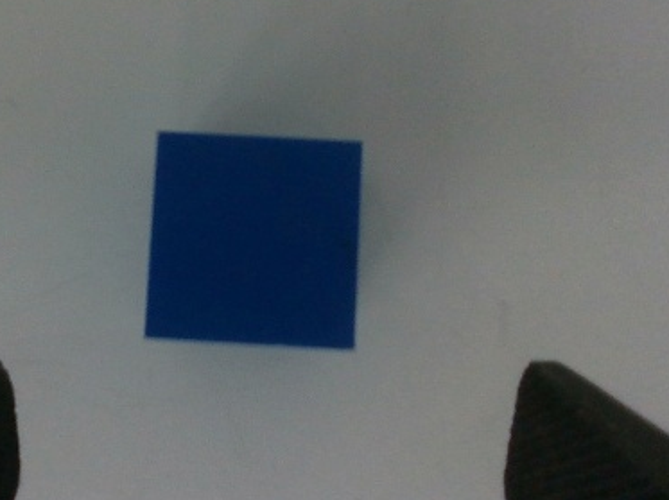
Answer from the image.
- fingertips → the blue cube at pixel (253, 239) (centimeters): 7.3
